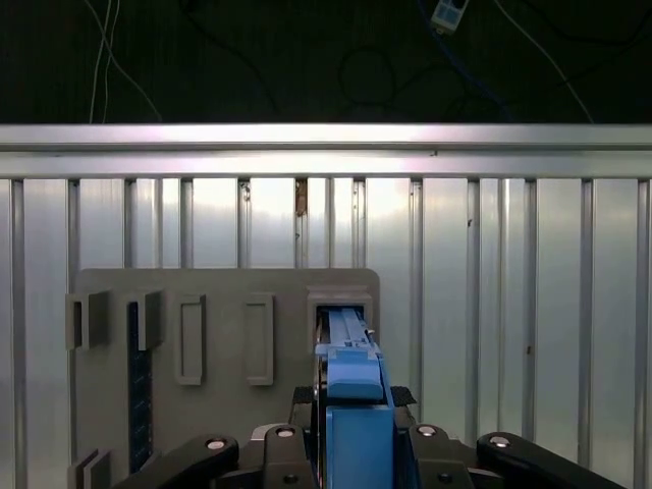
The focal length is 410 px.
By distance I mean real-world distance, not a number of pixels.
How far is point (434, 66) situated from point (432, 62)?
12 millimetres

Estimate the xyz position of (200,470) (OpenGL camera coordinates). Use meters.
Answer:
(-0.031, -0.055, -0.099)

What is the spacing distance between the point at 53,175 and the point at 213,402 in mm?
194

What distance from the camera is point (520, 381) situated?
0.930 feet

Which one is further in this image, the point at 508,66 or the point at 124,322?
the point at 508,66

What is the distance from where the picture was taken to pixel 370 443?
12.2 cm

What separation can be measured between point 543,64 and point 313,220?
1.144m

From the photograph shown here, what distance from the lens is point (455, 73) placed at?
1.109m

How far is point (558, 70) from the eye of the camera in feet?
3.645

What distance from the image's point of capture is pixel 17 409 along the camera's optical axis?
0.283 metres

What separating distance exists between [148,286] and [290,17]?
1058mm

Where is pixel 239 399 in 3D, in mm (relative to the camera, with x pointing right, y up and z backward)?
(-57, -103, -274)

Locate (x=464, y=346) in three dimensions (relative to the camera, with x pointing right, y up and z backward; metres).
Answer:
(0.099, -0.069, -0.283)

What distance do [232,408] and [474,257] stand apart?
197 mm

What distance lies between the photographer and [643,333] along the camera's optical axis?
28.3 cm

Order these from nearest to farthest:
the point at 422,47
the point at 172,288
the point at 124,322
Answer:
the point at 124,322, the point at 172,288, the point at 422,47

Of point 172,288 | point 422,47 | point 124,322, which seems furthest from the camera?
point 422,47

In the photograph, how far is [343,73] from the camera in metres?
1.106

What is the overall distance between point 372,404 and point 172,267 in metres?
0.197

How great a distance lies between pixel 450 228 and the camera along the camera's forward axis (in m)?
0.283

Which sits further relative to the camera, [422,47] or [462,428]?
[422,47]

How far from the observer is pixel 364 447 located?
12.2 centimetres

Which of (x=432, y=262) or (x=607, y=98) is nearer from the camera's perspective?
(x=432, y=262)
